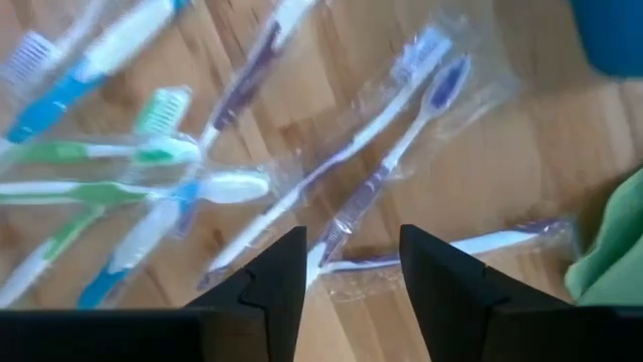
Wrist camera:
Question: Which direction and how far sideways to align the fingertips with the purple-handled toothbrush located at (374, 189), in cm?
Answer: right by 1.3

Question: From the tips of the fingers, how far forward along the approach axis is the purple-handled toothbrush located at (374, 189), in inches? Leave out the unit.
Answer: 2.3

